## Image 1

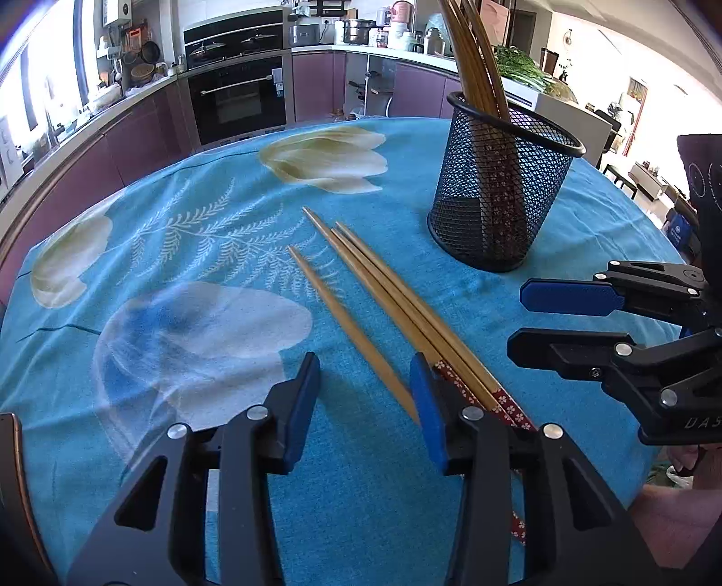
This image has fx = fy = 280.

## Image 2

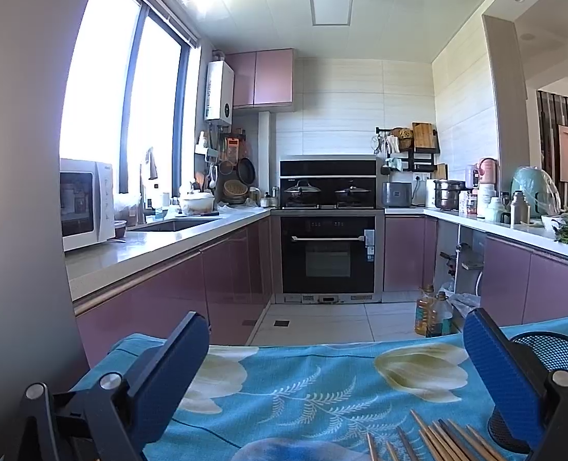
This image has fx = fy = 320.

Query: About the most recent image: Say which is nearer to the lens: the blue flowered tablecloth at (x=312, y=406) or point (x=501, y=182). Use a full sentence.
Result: Of the blue flowered tablecloth at (x=312, y=406) and point (x=501, y=182), the camera is closer to the blue flowered tablecloth at (x=312, y=406).
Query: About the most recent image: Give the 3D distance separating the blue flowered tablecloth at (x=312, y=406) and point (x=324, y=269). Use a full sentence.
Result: Measured point to point, the blue flowered tablecloth at (x=312, y=406) and point (x=324, y=269) are 88.1 inches apart.
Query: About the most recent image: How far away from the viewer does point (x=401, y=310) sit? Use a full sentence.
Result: The photo places point (x=401, y=310) at a depth of 90.6 inches.
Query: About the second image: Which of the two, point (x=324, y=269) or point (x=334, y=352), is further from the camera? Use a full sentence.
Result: Of point (x=324, y=269) and point (x=334, y=352), the one with the larger depth is point (x=324, y=269).
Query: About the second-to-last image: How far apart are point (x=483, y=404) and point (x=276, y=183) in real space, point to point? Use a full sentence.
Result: The segment joining point (x=483, y=404) and point (x=276, y=183) has a length of 8.6 inches.
